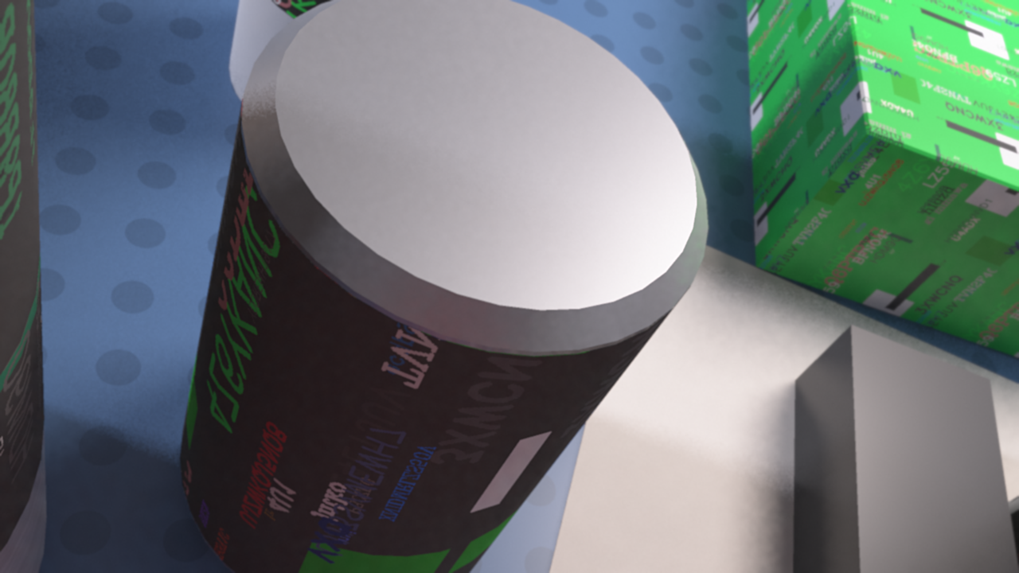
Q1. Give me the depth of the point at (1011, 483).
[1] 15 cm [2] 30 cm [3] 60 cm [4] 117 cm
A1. 2

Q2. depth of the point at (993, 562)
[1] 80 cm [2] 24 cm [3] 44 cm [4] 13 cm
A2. 2

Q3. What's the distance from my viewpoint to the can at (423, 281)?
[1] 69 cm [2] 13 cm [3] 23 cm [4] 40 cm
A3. 2

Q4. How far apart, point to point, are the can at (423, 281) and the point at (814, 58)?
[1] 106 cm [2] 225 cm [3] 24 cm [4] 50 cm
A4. 3

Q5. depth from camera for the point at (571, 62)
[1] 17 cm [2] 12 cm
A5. 1

